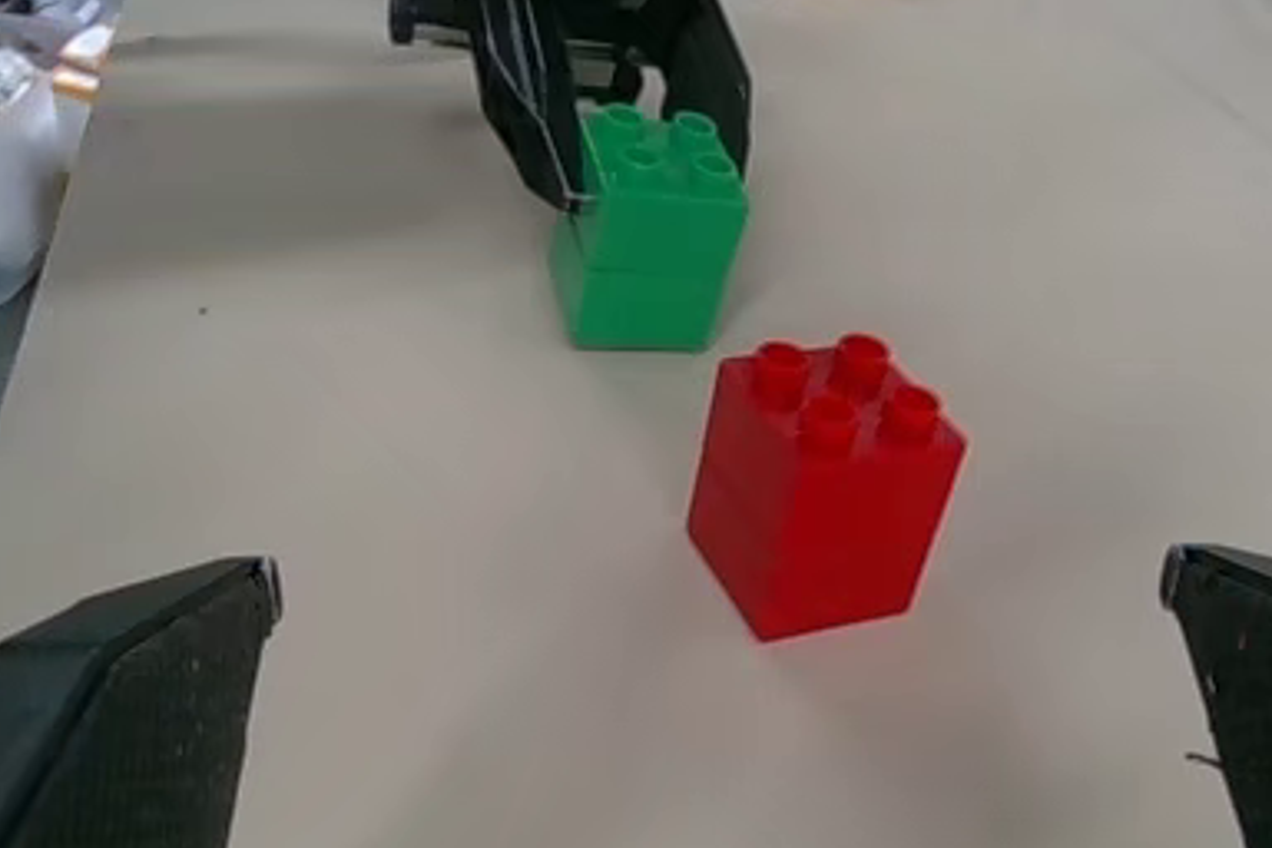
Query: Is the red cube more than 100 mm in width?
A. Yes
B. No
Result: B
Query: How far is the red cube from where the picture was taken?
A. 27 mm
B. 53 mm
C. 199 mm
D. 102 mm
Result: C
